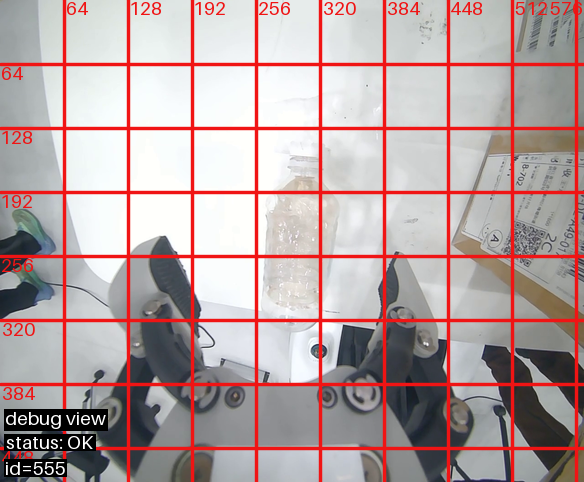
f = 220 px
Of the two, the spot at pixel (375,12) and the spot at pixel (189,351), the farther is the spot at pixel (375,12).
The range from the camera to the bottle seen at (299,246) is 0.19 meters.
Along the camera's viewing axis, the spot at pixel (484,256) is 0.19 meters out.
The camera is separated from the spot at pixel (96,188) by 0.27 meters.
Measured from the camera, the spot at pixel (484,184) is 0.19 meters away.
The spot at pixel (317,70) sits 0.19 meters from the camera.
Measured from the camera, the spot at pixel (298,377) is 0.71 meters away.
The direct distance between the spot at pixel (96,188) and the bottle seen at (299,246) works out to 0.27 meters.
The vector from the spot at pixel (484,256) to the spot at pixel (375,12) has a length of 0.23 meters.
